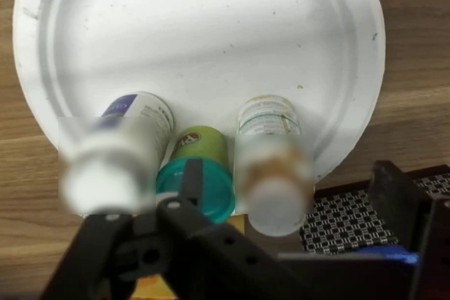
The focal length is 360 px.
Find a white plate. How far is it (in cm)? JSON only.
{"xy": [207, 27], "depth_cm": 21.9}
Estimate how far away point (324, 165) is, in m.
0.239
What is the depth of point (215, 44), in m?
0.224
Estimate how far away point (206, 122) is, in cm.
24.9
